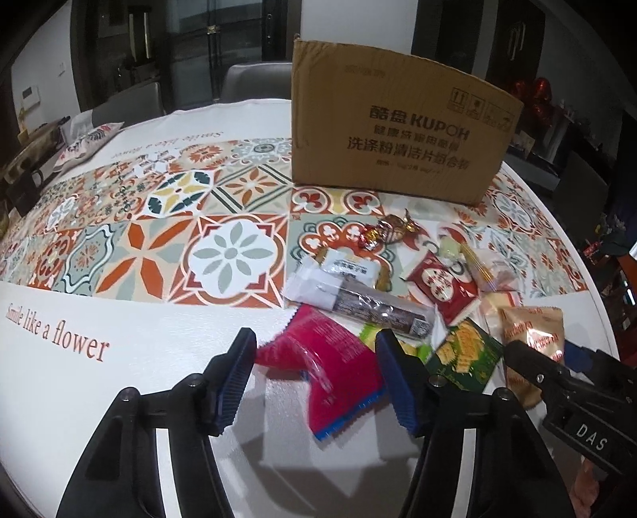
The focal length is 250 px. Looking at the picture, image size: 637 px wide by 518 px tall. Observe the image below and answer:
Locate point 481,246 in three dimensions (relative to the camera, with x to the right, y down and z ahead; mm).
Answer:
(172, -26, 212)

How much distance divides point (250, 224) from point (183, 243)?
0.06m

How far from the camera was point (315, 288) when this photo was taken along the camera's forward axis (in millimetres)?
155

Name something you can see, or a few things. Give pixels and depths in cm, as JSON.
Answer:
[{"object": "pink packet", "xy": [331, 361], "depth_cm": 10.8}]

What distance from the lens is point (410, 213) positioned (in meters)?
0.23

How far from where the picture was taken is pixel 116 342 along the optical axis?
132 mm

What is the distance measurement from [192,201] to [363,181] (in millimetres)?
182

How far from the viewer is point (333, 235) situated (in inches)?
8.12

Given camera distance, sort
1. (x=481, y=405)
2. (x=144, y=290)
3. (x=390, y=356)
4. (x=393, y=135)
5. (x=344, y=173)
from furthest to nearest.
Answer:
(x=344, y=173), (x=393, y=135), (x=144, y=290), (x=390, y=356), (x=481, y=405)

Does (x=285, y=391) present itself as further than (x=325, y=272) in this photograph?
No

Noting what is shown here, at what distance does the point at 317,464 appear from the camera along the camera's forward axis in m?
0.10

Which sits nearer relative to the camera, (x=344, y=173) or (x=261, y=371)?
(x=261, y=371)

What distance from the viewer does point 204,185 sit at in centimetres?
25.1

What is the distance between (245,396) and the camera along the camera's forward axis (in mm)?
125

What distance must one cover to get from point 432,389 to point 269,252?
15.4 cm

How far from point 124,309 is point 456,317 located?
0.826 feet

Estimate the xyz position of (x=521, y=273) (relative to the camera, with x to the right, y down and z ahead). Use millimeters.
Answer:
(220, 3, 193)

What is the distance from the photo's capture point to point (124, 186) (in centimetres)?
26.0
